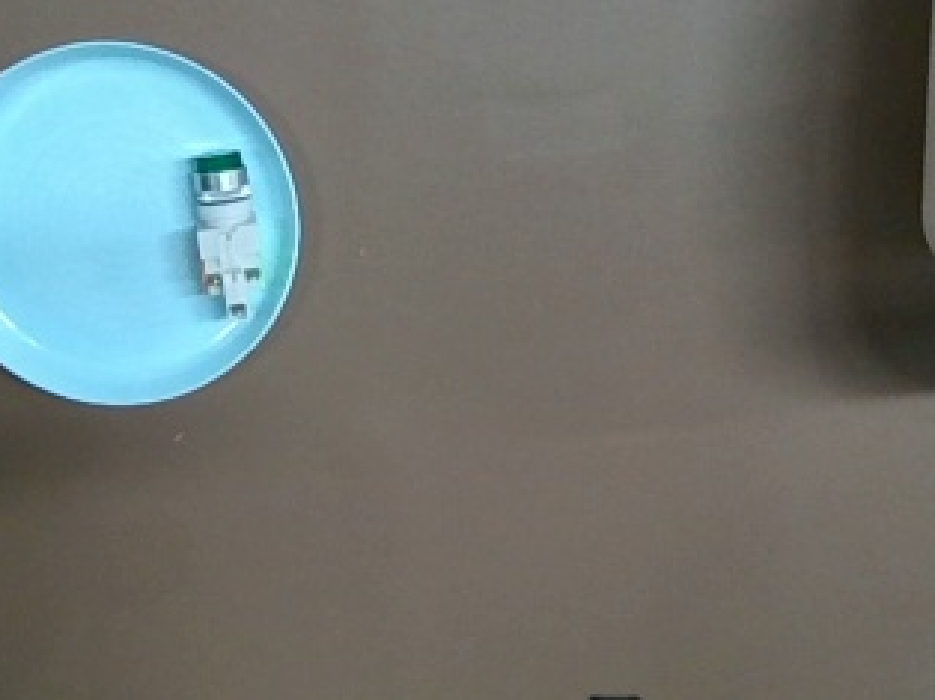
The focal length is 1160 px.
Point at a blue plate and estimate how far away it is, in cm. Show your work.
Pixel: (61, 221)
Edge pixels: (113, 43), (113, 403)
Apparent size = 403 - 43 = 360 px
True size ~ 18.3 cm
Depth = focal length * true size / apparent size = 1160 * 18.3 / 360 = 59.0 cm
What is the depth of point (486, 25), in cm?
57.2
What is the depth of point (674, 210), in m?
0.599
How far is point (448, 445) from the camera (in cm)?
62.7
